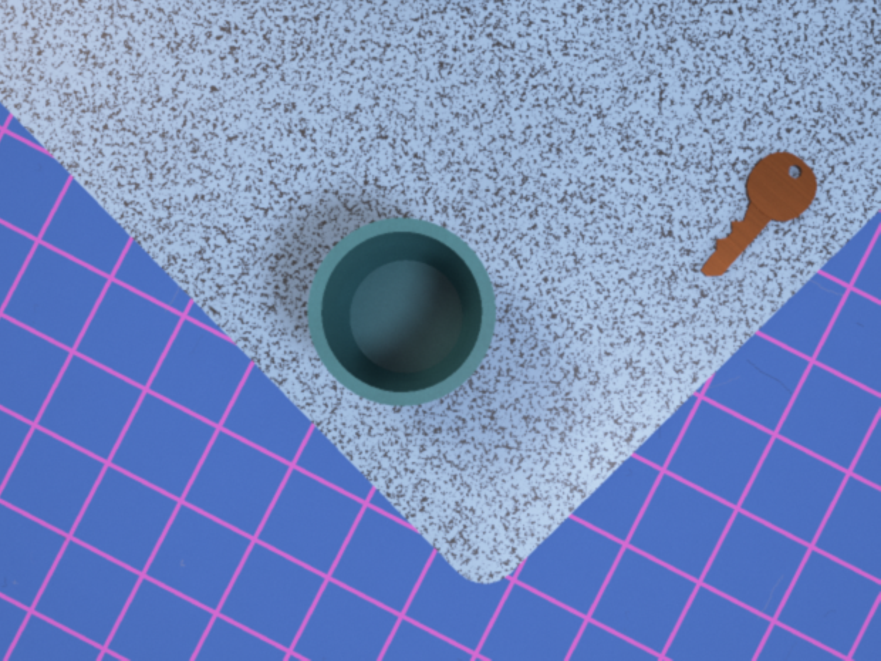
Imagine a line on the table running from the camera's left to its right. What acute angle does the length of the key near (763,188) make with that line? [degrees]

48

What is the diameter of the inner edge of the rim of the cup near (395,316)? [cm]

4

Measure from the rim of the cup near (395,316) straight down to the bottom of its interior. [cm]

5

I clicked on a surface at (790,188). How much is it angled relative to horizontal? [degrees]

0

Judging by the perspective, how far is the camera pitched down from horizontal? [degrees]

89

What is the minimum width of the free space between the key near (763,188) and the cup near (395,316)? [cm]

7

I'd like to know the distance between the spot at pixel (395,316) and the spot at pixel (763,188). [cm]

12

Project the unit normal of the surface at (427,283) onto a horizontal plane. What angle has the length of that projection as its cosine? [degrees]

90

